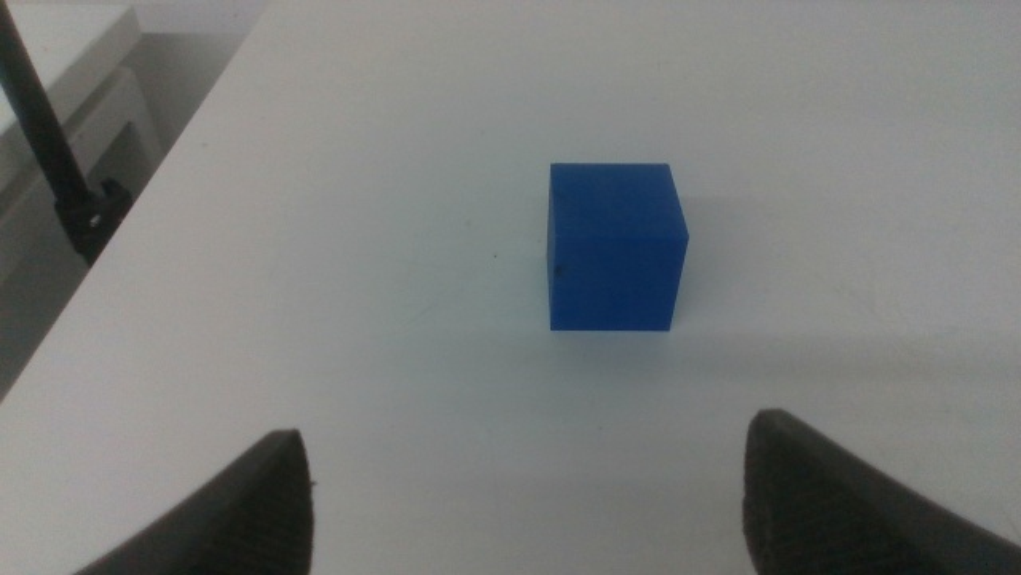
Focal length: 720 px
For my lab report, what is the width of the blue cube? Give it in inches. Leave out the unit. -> 1.9
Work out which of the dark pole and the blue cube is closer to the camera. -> blue cube
